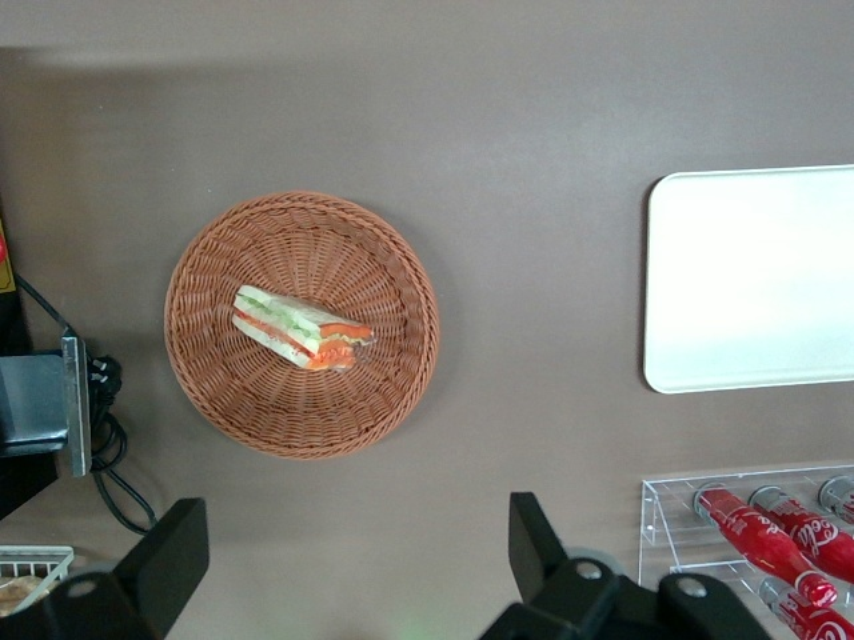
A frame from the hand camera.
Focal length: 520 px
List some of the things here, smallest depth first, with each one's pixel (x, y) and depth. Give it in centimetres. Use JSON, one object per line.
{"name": "wrapped sandwich", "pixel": [307, 335], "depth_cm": 50.5}
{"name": "red bottle", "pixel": [829, 548], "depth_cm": 56.0}
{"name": "red bottle", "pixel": [761, 542], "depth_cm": 56.1}
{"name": "round wicker basket", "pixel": [336, 254], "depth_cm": 58.7}
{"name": "white tray", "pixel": [750, 274], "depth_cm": 62.5}
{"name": "white plastic basket", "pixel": [51, 564], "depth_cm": 63.4}
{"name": "clear plastic bin", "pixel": [673, 539], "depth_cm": 68.4}

